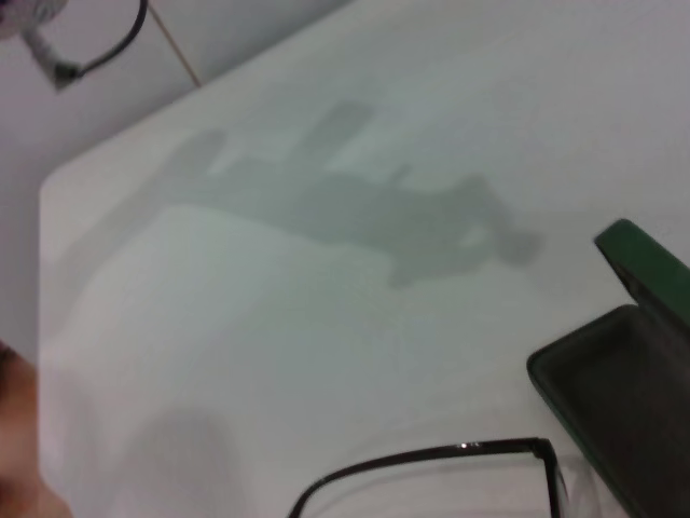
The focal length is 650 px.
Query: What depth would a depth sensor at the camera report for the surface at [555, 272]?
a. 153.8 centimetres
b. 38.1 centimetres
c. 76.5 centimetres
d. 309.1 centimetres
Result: b
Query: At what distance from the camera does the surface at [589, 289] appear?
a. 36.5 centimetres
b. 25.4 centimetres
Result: a
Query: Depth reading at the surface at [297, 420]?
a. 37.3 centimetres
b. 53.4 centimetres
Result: a
